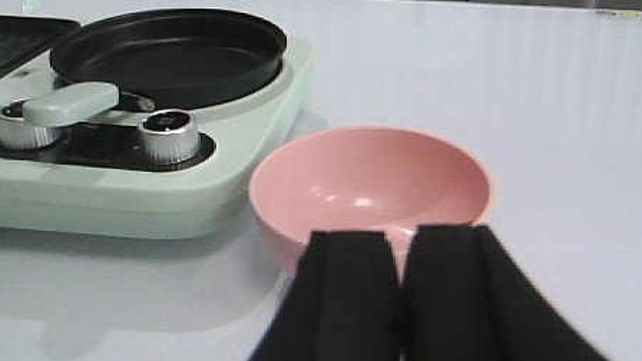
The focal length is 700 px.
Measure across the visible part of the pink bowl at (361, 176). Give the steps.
Real size: about 12.8 cm
Opposite edges: (253, 204), (490, 191)
Size in the image = sqrt((490 - 253)^2 + (204 - 191)^2) = 237 px
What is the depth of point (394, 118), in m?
0.594
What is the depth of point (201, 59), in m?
0.551
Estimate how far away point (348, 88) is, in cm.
64.6
